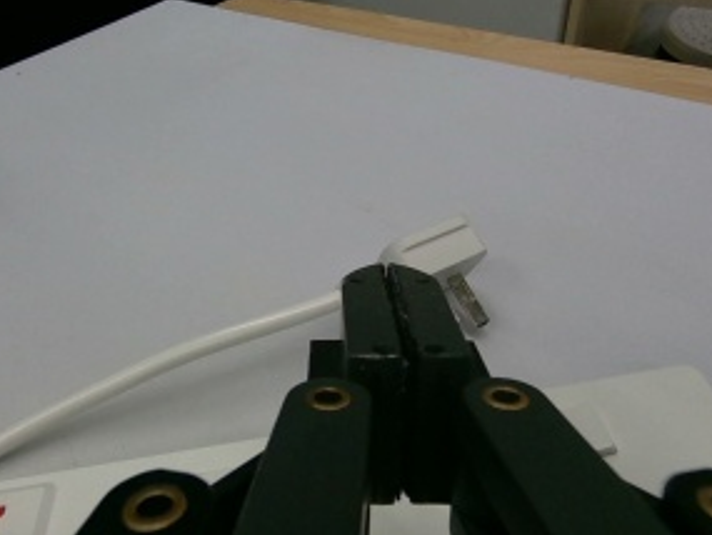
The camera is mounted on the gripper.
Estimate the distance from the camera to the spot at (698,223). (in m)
0.232
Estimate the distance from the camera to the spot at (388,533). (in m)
0.126
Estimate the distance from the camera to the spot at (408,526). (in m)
0.127
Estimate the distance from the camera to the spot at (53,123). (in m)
0.357
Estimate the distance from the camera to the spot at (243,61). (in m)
0.406
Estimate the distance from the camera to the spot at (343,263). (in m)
0.232
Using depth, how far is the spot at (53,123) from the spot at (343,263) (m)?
0.252
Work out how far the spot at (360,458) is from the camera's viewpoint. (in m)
0.059
